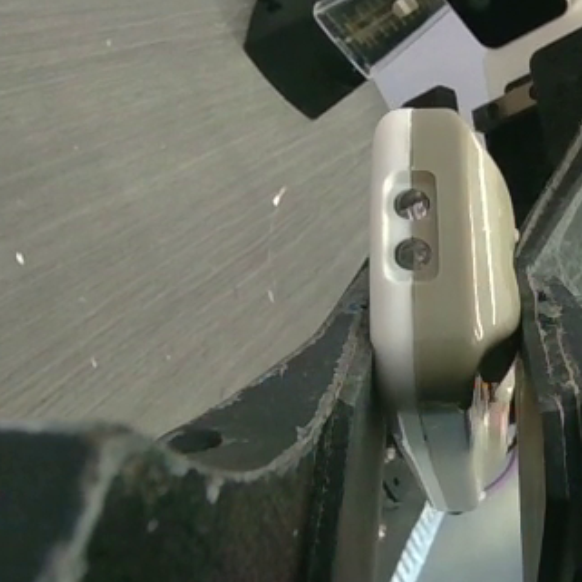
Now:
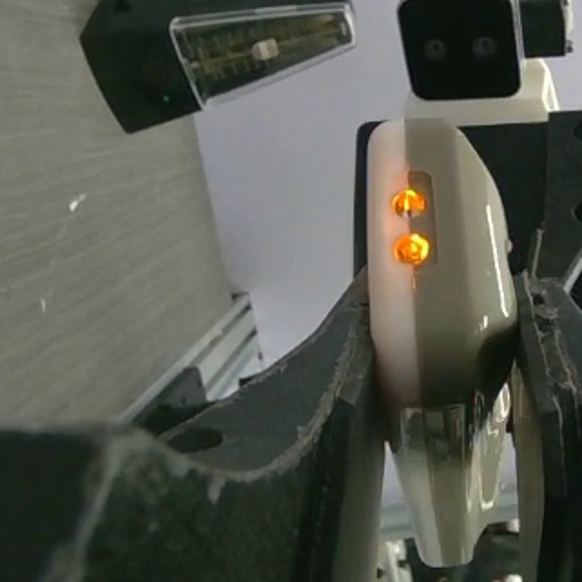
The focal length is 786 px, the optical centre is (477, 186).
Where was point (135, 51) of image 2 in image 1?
[294, 43]
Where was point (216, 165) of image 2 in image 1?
hidden
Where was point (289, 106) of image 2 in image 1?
[458, 46]
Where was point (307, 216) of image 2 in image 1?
hidden
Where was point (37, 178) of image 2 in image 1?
[236, 186]
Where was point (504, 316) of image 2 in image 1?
moved
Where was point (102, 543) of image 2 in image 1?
on the gripper
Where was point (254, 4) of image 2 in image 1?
out of view
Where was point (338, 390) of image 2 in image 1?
on the gripper
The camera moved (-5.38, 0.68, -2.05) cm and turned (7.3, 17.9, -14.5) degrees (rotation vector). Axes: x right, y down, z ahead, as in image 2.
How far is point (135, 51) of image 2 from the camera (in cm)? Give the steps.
Same point in image 1: (294, 43)
Lens distortion: small
Without the rotation = (294, 43) rotated by (-7.3, -17.9, 14.5) degrees = (50, 54)
Shift in x = 50 − 135 = -85 px
Pixels from centre = 50 − 477 = -427 px
Depth = (focal length × move right − pixels from centre × move ahead) ÷ shift = (786 × (-5.38) − (-427) × (-2.05)) ÷ (-85) = (-4228.68 − 875.35) ÷ (-85) = -5104.03 ÷ (-85) = 60.0 cm
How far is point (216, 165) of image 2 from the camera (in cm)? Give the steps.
Same point in image 1: hidden, so can't triangulate
Estimated depth ≈ 85.8 cm
